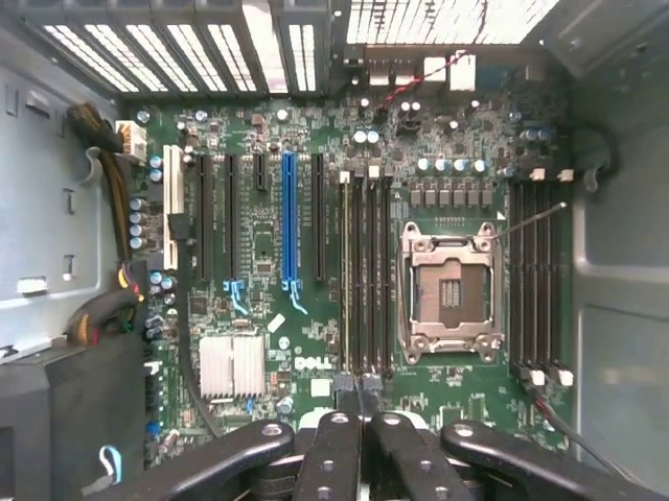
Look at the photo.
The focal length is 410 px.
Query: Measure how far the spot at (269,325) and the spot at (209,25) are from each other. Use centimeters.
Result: Around 19.0 centimeters
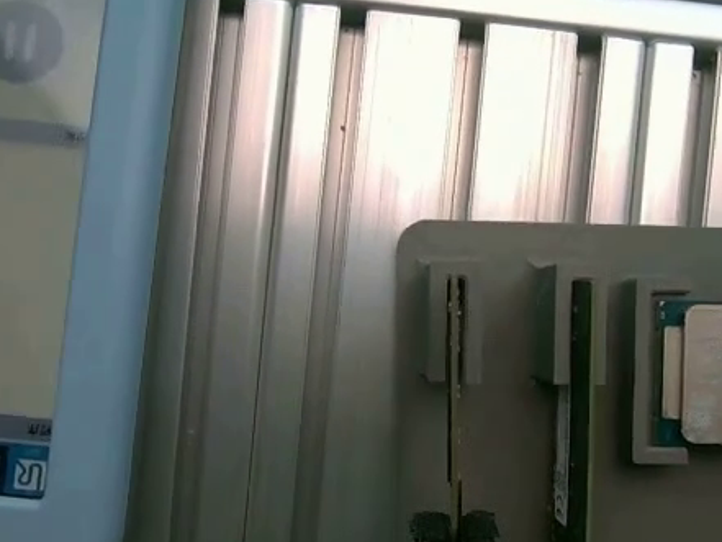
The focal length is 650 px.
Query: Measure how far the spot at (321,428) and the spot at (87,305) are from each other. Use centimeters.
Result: Around 8.0 centimeters
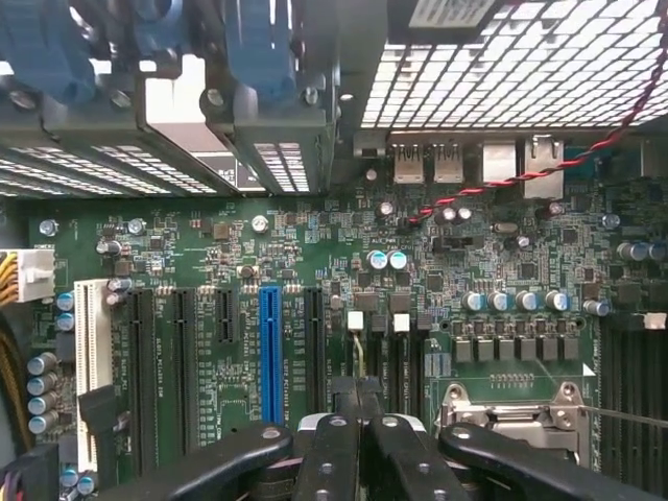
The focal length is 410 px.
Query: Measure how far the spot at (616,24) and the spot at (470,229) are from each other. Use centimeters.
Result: Around 11.6 centimeters
